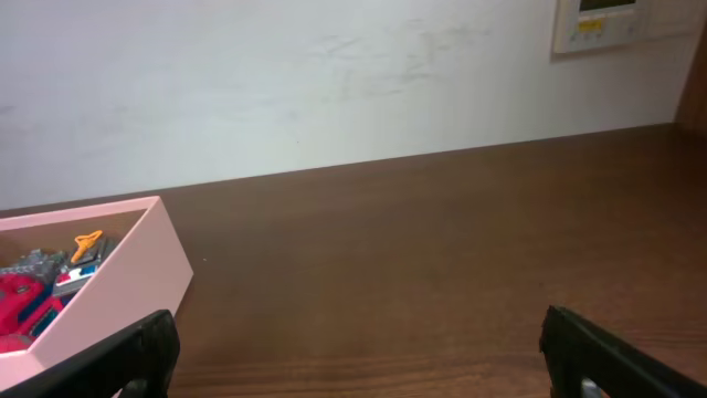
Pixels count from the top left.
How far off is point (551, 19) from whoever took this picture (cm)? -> 53.8 cm
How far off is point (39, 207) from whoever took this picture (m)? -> 0.639 m
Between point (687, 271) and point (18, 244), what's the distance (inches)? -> 25.9 in
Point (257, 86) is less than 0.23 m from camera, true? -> nope
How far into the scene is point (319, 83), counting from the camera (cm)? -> 57.2 cm
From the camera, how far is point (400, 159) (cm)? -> 62.1 cm
